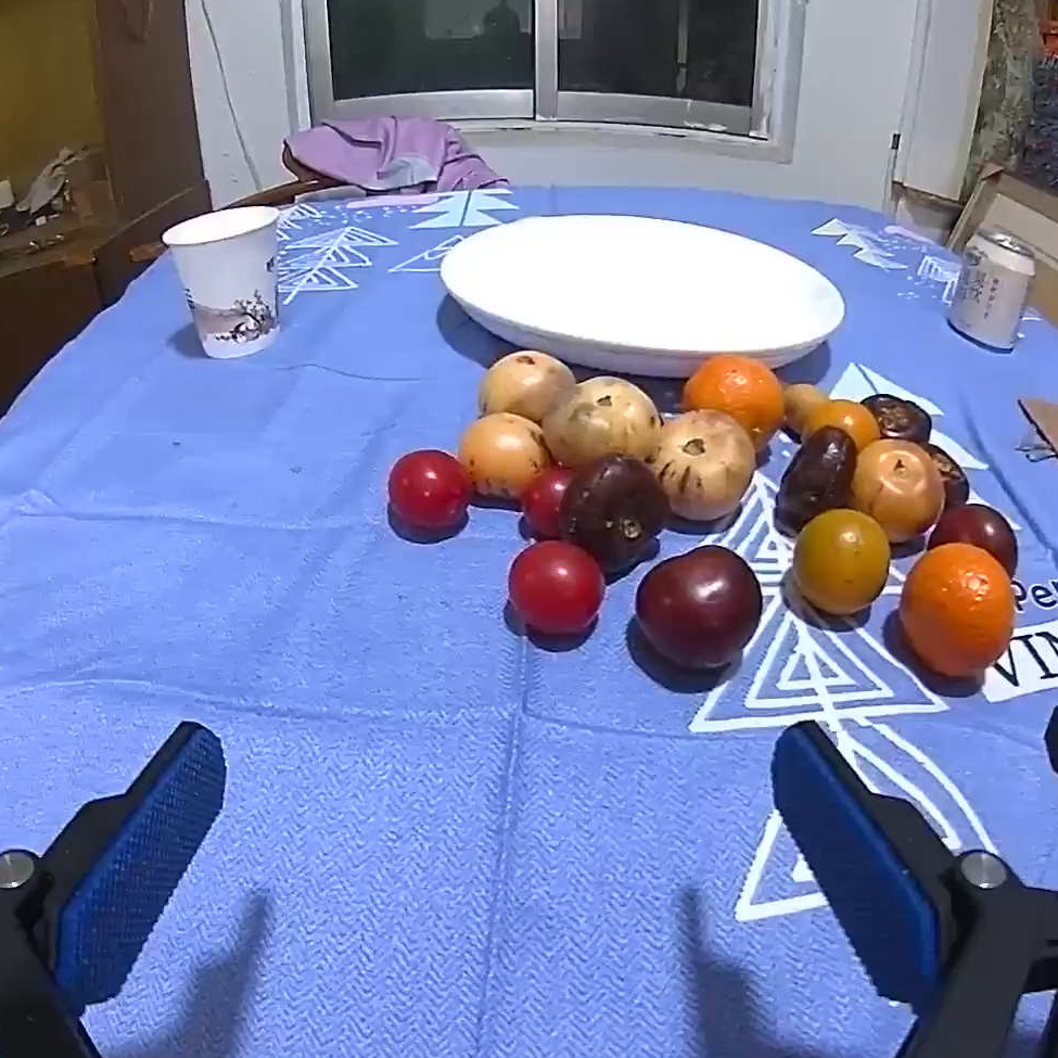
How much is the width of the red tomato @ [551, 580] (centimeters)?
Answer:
3.0 cm
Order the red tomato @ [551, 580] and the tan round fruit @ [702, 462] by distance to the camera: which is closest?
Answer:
the red tomato
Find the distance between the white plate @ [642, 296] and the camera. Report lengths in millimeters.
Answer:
425 mm
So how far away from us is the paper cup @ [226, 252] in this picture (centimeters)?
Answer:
33.5 cm
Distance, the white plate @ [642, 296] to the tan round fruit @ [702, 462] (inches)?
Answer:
8.9 in
